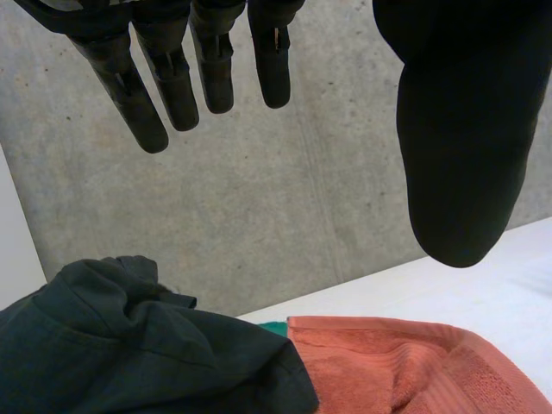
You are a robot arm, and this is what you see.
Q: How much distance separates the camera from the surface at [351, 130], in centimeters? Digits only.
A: 73.0
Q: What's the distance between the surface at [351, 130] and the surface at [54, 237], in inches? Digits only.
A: 25.0
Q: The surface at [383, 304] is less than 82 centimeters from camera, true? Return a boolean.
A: true
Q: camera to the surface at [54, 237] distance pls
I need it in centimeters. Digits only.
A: 64.7
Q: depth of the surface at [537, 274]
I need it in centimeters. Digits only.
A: 54.8
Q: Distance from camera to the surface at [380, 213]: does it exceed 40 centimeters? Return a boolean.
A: true
